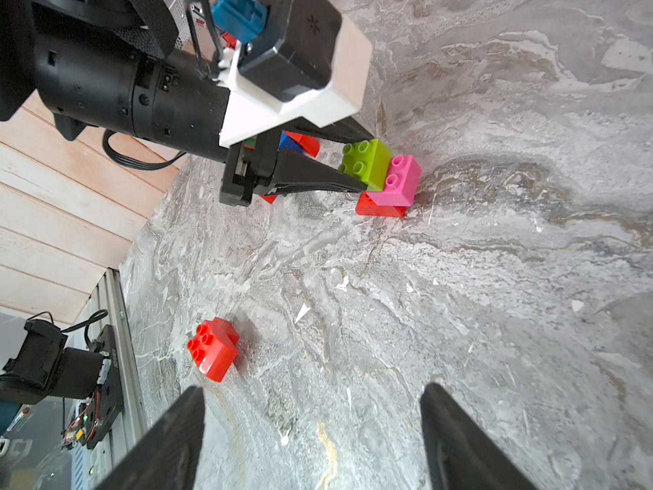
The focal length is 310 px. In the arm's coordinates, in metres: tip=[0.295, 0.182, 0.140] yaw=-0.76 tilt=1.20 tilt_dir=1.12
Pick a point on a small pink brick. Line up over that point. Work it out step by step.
Small pink brick: at (404, 170)
Where the gripper would land: (456, 435)
Gap right in the picture ≈ 0.017 m (as if seen from straight overhead; perspective puts the point's pixel left of the landing spot)
Gap up in the picture ≈ 0.152 m
Picture right, in the arm's axes = (cos(yaw), sin(yaw)) = (cos(-0.76), sin(-0.76)) = (0.725, -0.689)
Picture up, in the arm's axes = (-sin(yaw), cos(yaw)) = (0.689, 0.725)
Move = gap right * picture right + gap up * picture up = 0.017 * (0.725, -0.689) + 0.152 * (0.689, 0.725) = (0.117, 0.098) m
Target = tip + move = (0.295, 0.182) + (0.117, 0.098) = (0.412, 0.280) m
Distance to move = sqrt(0.117^2 + 0.098^2) = 0.153 m
Lined up before moving (within 0.02 m)? 0.153 >= 0.02, so no
